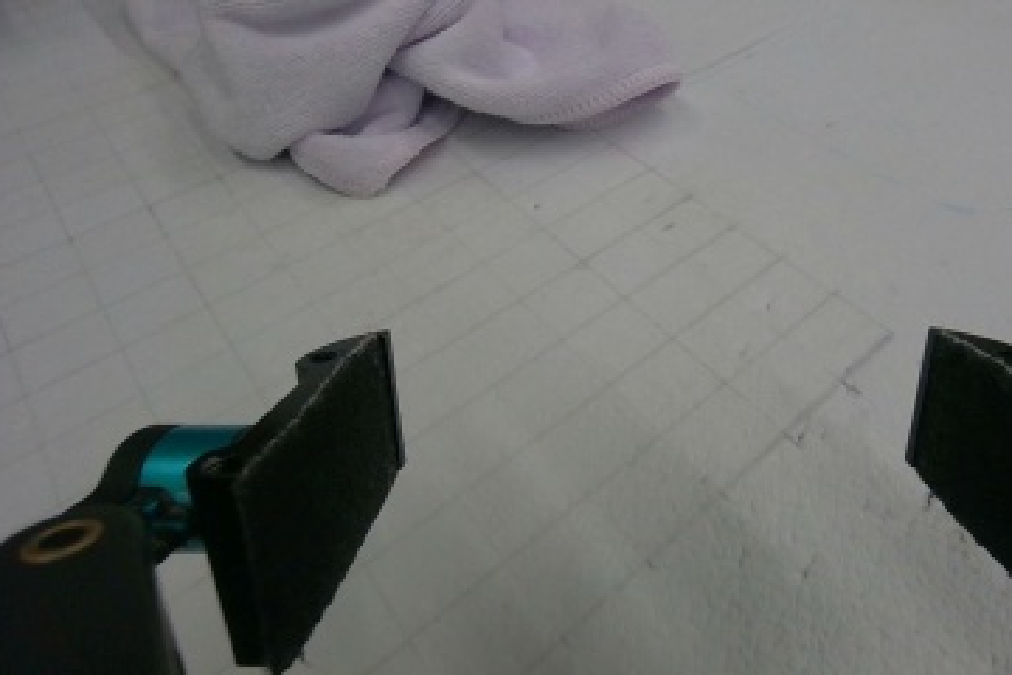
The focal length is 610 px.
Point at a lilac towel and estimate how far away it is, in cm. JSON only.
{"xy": [338, 80], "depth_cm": 20.3}
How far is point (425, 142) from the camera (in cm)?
21.9
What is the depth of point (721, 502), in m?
0.141
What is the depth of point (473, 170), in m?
0.215
